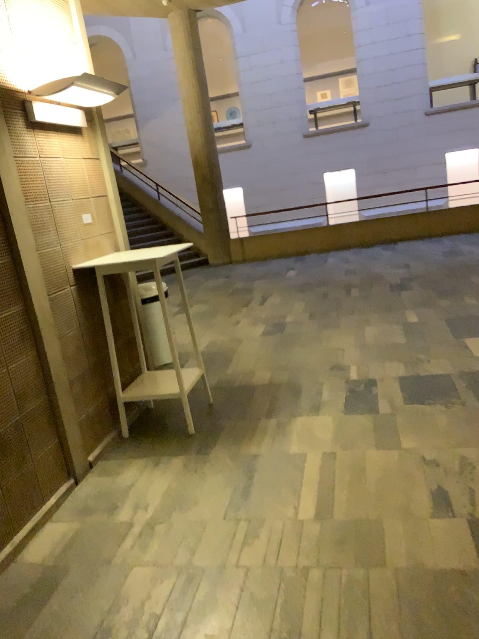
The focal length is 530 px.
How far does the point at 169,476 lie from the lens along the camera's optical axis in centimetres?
296

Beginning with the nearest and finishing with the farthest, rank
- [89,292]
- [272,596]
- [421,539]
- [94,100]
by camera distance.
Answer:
[272,596] → [421,539] → [94,100] → [89,292]

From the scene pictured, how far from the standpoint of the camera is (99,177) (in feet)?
12.1

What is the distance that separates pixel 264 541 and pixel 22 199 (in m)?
2.05

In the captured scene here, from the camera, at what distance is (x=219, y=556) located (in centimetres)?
226

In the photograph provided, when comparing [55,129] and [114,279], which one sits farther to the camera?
[114,279]

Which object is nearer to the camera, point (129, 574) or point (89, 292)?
point (129, 574)

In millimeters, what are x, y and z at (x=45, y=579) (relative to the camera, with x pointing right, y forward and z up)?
(-831, 2285, -1145)

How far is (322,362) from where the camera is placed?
438cm

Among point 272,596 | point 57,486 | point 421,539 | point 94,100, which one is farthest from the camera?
point 94,100

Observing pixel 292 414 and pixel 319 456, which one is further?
pixel 292 414

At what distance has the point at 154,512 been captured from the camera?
2656 millimetres

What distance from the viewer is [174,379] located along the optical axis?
363 centimetres

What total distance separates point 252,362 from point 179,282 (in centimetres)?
121

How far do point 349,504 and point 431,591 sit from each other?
1.98 feet

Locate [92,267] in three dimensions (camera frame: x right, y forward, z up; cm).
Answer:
(-89, 326, 28)

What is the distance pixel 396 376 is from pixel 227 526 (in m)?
1.90

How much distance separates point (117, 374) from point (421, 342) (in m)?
2.52

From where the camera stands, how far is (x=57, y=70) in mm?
3271

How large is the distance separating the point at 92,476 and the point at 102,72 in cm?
281

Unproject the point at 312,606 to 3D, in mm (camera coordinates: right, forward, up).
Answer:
(264, 1914, -1057)

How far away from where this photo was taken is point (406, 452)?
282cm

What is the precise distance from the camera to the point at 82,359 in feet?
10.7
